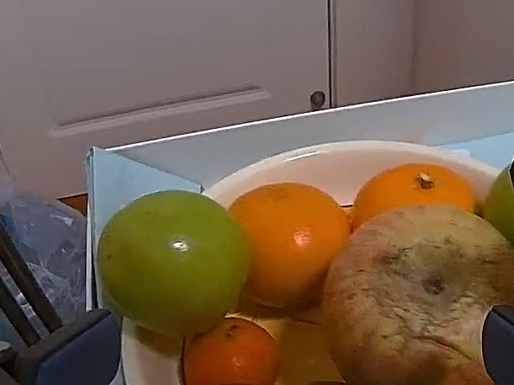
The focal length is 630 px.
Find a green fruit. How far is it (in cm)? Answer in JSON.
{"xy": [171, 253], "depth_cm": 20.8}
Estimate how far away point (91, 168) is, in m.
0.284
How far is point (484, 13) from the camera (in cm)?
101.6
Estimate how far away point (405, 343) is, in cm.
18.2
